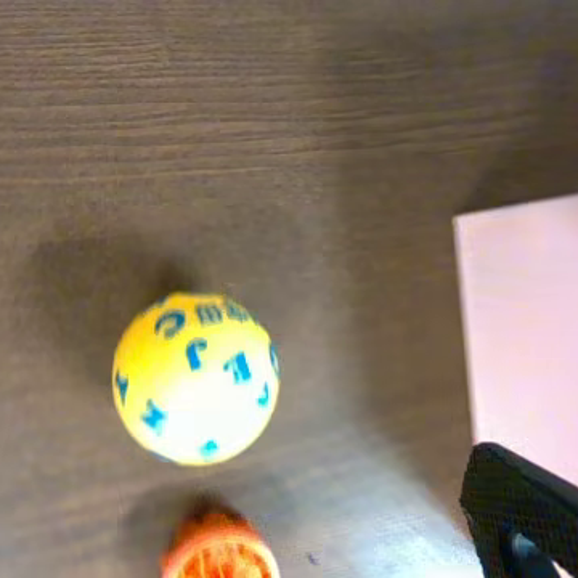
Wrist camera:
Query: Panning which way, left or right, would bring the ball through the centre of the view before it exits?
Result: Left.
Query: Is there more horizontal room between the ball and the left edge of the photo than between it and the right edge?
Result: No.
